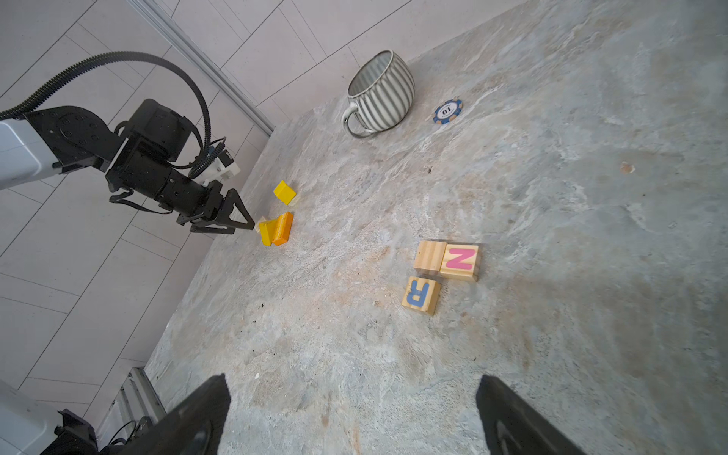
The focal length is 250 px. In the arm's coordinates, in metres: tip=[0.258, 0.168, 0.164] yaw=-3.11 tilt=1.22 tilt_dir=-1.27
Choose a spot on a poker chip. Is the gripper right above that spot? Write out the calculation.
Poker chip: at (448, 111)
Going straight down, the gripper lands at: (468, 425)
Error right in the picture ≈ 0.074 m (measured in the arm's xy plane; from this camera angle, the point appears left of the landing spot)
Error up in the picture ≈ 0.339 m
Picture right, in the arm's axes = (cos(yaw), sin(yaw)) = (cos(-3.11), sin(-3.11)) = (-1.000, -0.032)
Picture up, in the arm's axes = (-sin(yaw), cos(yaw)) = (0.032, -1.000)
Move = error right * picture right + error up * picture up = 0.074 * (-1.000, -0.032) + 0.339 * (0.032, -1.000) = (-0.063, -0.341) m
Target = tip + move = (0.258, 0.168) + (-0.063, -0.341) = (0.195, -0.173) m
Length of the move = sqrt((-0.063)^2 + (-0.341)^2) = 0.347 m
Lined up (within 0.02 m)? 0.347 >= 0.02, so no
